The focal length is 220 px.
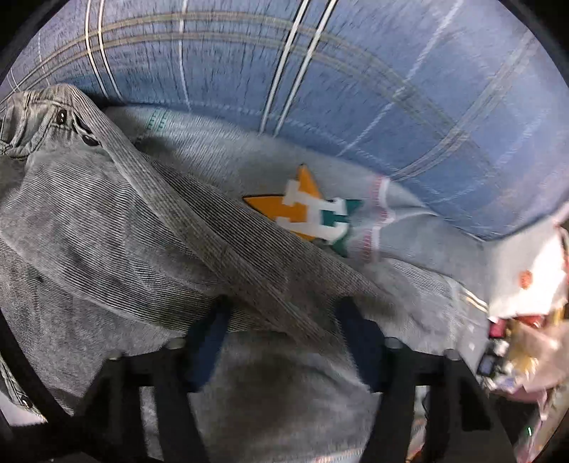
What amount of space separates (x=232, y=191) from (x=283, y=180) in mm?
42

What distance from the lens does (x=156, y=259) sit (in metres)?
0.099

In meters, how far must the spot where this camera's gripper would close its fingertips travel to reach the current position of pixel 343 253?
0.066

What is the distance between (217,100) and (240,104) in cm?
1.9

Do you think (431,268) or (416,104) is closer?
(416,104)

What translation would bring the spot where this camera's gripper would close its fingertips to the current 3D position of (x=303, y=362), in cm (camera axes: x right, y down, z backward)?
(1.4, 4.4, 0.2)

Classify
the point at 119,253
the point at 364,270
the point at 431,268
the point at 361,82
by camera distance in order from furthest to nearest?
the point at 431,268 > the point at 364,270 > the point at 361,82 > the point at 119,253

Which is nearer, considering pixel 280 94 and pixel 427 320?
pixel 280 94

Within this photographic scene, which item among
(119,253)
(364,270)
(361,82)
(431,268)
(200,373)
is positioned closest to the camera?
(200,373)

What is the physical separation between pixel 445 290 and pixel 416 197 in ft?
0.393

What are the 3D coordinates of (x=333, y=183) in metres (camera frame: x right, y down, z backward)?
(0.044, -0.052, -0.183)

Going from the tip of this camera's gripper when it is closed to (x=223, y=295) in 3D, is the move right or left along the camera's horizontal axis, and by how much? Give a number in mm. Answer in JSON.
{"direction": "left", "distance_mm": 30}

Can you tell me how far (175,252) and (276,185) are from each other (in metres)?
0.092

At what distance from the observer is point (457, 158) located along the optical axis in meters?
0.163

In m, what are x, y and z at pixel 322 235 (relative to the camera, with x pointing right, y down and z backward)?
(0.030, -0.006, -0.164)

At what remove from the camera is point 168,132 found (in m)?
0.135

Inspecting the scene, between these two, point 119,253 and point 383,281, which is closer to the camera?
point 119,253

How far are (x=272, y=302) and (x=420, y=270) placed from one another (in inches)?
6.79

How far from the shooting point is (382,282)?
0.545 feet

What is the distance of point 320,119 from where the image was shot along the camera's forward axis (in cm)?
15.7

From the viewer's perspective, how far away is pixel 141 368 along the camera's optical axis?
0.060 metres

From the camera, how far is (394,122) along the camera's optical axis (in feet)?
0.482

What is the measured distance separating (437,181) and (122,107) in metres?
0.332

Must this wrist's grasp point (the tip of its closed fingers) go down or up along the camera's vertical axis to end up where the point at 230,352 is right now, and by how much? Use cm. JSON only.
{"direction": "down", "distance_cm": 3.0}

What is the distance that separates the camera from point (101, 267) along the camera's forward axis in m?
0.090

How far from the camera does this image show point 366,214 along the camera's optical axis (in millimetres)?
183

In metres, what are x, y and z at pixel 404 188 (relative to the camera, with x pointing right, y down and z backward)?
(0.139, -0.062, -0.218)
